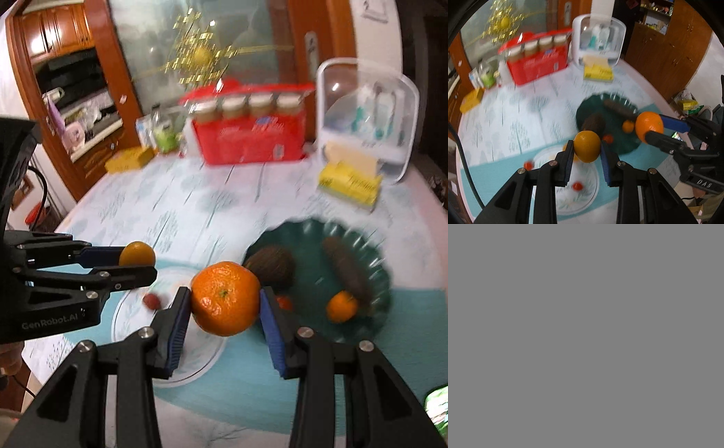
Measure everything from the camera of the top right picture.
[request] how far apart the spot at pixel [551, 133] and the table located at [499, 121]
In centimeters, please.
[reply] Just about 23.1cm.
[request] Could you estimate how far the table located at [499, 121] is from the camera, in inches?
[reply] Its depth is about 12.4in.
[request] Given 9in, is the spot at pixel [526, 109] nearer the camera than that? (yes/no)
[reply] no
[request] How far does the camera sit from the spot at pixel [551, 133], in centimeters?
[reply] Maybe 31.4cm.
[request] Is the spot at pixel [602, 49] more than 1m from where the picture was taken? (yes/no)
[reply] no
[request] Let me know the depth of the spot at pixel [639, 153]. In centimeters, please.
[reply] The camera is 29.7cm from the spot at pixel [639, 153].
